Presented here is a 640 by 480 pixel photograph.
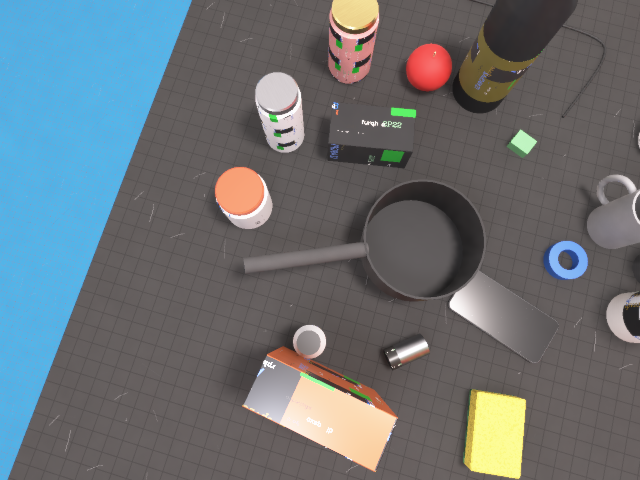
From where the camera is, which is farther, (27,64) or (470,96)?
(27,64)

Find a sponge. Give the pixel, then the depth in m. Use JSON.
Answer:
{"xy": [494, 433], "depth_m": 0.658}

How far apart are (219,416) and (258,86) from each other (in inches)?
18.87

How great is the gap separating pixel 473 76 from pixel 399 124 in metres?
0.13

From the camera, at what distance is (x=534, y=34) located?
57.4 cm

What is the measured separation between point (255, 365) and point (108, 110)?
114.5cm

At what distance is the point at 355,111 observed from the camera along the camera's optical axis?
2.320 ft

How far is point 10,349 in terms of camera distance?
1.36m

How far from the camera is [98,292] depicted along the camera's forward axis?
2.406 feet

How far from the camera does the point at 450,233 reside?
2.443 ft

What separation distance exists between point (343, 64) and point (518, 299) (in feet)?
1.49

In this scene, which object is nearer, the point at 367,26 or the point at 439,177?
the point at 367,26

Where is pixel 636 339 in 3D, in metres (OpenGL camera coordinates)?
(0.460, -0.145, -0.682)

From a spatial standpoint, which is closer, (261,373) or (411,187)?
(261,373)

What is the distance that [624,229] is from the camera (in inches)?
26.29

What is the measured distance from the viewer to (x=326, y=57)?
0.81 metres

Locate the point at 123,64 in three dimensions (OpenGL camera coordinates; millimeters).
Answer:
(-639, 570, -1525)

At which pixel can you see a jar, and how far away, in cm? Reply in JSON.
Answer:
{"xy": [352, 38], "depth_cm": 66.8}

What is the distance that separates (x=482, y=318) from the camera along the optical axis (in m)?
0.72
